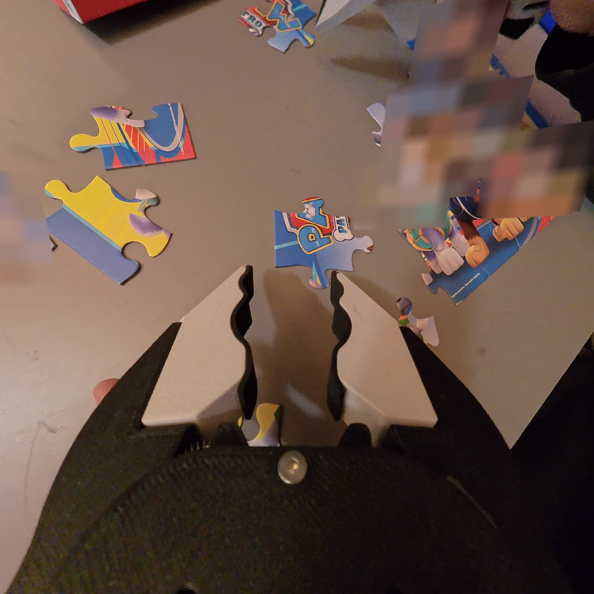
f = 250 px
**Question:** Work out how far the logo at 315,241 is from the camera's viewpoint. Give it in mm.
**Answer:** 181mm

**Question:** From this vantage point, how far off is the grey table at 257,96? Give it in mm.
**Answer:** 193mm

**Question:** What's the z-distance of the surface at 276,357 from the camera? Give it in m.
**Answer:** 0.161m

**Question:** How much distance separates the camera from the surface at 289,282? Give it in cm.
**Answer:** 17.2cm

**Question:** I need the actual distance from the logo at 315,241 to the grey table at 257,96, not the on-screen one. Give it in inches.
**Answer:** 4.9in

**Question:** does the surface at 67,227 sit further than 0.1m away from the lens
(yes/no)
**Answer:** Yes

